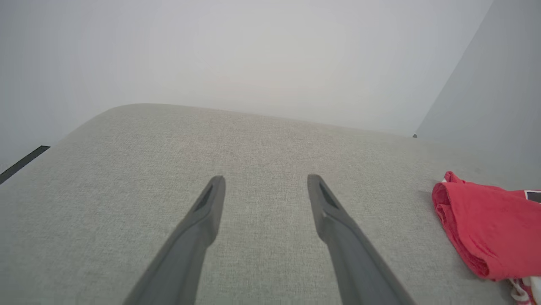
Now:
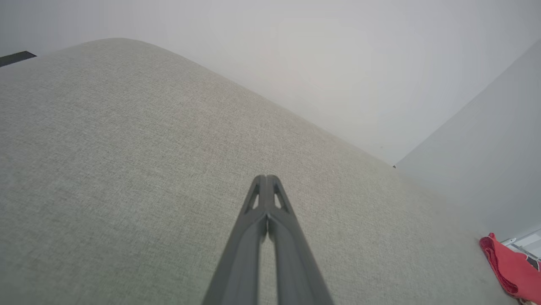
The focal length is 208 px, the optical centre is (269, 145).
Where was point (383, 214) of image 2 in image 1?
[416, 193]
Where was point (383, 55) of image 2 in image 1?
[362, 32]
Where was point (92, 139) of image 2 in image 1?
[107, 214]
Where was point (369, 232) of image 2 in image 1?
[406, 218]
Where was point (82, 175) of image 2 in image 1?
[106, 252]
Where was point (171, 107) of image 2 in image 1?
[172, 157]
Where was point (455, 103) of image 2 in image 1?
[454, 52]
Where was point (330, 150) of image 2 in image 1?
[340, 144]
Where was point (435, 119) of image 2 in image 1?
[439, 74]
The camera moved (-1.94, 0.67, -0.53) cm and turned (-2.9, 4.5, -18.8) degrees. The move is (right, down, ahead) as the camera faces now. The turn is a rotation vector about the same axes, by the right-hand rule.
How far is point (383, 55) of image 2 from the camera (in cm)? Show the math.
In image 1: (362, 32)
Lens distortion: small
Without the rotation = (362, 32) rotated by (2.9, -4.5, 18.8) degrees = (378, 56)
Parallax in x = 378 - 383 = -5 px, too small to triangulate
Estimated depth: about 57.0 cm
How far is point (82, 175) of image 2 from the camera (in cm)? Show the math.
In image 1: (106, 252)
Lens distortion: too large to triangulate
Estimated depth: about 17.6 cm
